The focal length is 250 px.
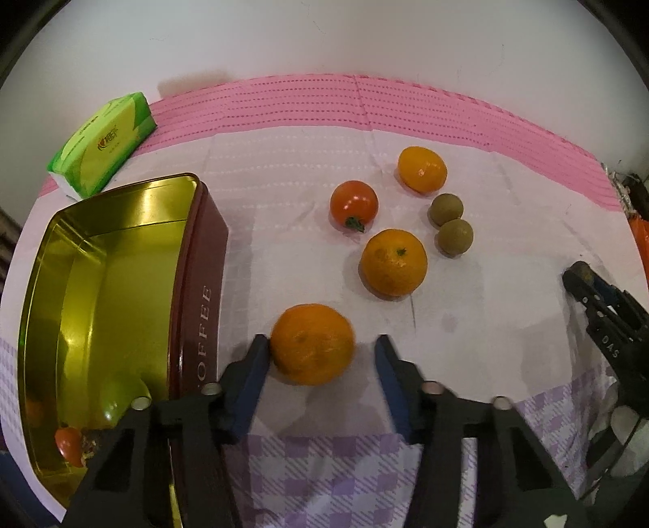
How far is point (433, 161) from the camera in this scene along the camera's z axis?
15.7 centimetres

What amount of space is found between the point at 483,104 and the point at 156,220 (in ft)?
1.483

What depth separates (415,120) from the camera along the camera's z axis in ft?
0.729

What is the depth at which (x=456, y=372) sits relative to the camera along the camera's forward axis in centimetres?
12.8

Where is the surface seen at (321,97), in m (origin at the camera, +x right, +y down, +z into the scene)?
(-0.002, -0.204, 0.233)

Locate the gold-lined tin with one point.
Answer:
(102, 280)

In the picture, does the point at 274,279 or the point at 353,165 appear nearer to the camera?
the point at 274,279

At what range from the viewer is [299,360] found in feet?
0.341

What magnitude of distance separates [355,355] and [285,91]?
0.294 m

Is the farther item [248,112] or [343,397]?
[248,112]

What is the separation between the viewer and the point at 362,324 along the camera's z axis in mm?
139

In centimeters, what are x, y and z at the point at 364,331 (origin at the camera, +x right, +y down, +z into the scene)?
(2.3, 3.1, 13.8)

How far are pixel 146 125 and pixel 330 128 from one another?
224 millimetres

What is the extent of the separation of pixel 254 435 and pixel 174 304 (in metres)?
0.082

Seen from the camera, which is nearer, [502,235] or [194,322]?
[194,322]

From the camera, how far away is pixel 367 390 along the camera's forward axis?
125 millimetres

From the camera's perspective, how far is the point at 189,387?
0.091 metres

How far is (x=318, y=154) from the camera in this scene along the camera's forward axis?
0.629ft

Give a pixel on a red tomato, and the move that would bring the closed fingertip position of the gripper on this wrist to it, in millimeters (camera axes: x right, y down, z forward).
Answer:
(353, 202), offset (18, -79, 14)
